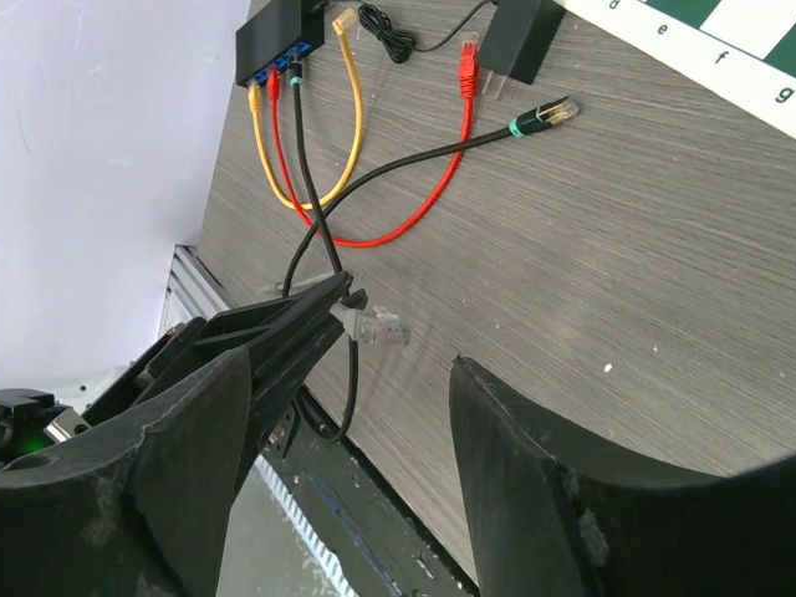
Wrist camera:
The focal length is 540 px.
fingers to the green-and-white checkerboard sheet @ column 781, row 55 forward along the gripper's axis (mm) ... 164
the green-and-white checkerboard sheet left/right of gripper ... right
